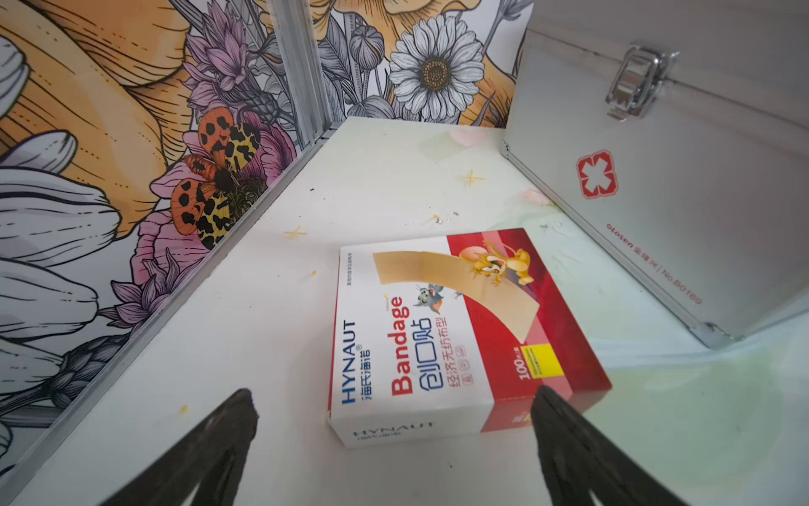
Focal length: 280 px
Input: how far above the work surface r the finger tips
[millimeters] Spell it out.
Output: eighty-one millimetres
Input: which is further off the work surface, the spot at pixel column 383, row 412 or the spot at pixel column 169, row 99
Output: the spot at pixel column 169, row 99
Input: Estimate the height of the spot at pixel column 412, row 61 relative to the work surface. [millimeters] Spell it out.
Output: seventy-two millimetres
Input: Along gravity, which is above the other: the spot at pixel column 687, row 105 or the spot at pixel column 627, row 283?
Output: the spot at pixel column 687, row 105
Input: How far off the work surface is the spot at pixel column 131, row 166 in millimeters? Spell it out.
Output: seventy-two millimetres
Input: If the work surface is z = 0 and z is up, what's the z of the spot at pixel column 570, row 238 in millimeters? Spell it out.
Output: zero millimetres
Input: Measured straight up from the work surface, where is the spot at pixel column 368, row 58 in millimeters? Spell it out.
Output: seventy-four millimetres
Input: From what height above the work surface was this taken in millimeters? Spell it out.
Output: one hundred eighty-three millimetres
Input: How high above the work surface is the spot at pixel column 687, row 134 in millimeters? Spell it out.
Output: ninety-nine millimetres
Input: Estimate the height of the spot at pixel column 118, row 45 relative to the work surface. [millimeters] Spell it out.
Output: one hundred forty-three millimetres
